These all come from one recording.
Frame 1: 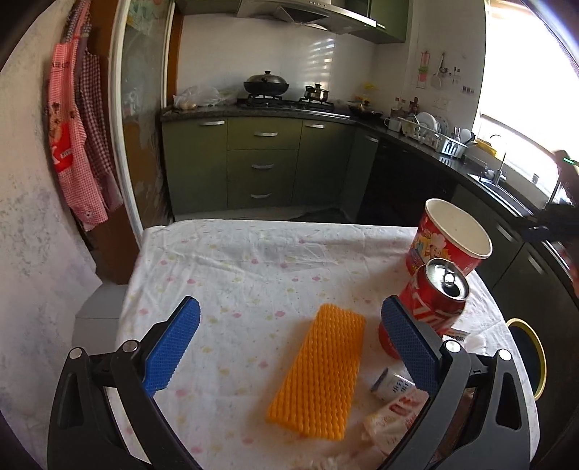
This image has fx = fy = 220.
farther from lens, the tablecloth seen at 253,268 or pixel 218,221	pixel 218,221
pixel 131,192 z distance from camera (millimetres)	699
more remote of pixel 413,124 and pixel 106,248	pixel 413,124
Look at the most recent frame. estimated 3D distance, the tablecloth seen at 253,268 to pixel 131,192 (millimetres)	724
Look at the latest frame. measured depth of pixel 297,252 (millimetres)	315
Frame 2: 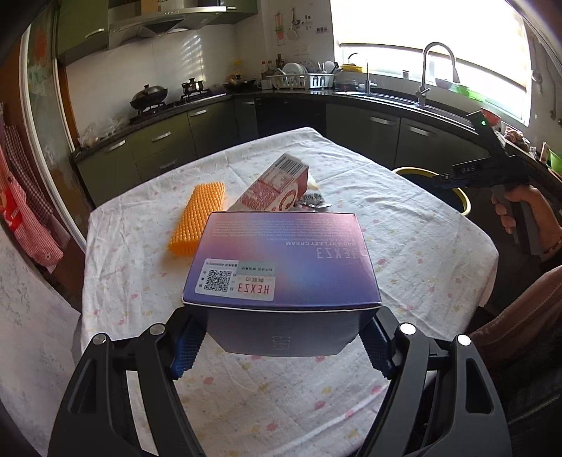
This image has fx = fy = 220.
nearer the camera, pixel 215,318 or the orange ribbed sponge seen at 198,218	pixel 215,318
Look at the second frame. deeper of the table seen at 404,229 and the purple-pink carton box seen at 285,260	table
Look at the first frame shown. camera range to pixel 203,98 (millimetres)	1199
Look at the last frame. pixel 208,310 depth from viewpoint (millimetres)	74
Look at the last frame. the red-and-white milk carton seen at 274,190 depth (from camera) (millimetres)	236
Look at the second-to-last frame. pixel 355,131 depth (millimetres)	1376
